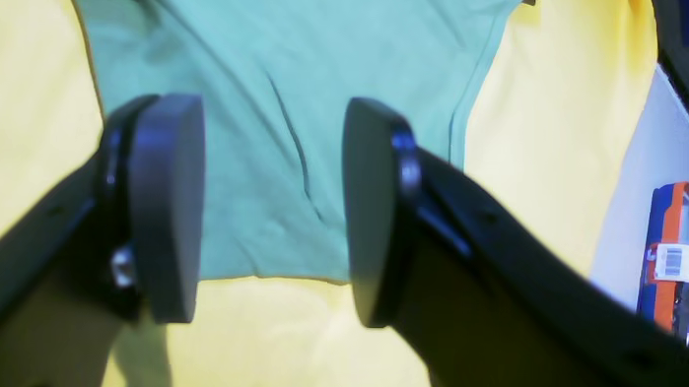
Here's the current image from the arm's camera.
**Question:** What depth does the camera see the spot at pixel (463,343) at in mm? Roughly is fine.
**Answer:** Roughly 83 mm.

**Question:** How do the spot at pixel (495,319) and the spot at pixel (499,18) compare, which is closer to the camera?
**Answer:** Closer: the spot at pixel (495,319)

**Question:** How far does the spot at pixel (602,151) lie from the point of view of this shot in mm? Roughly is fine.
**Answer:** Somewhere near 531 mm.

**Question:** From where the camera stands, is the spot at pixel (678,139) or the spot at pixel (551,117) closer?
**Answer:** It's the spot at pixel (551,117).

